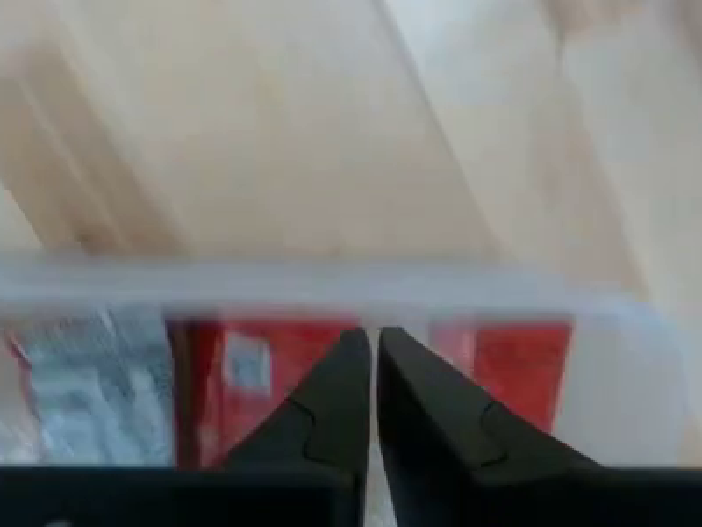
Q: how far away is the spot at pixel column 258, row 253 from the camera in this shot
A: 165 mm
Q: The spot at pixel column 415, row 167 — depth?
A: 162 mm
Q: The spot at pixel column 67, row 0: more than 90 mm from the lens or not?
A: yes
Q: Tell me the distance between the camera and the spot at pixel column 272, row 167.
A: 161 mm
Q: What depth would a depth sensor at the camera report for the spot at pixel column 16, row 86?
A: 156 mm
Q: For the log: distance between the spot at pixel column 258, row 253 and the spot at pixel column 16, row 86?
A: 85 mm
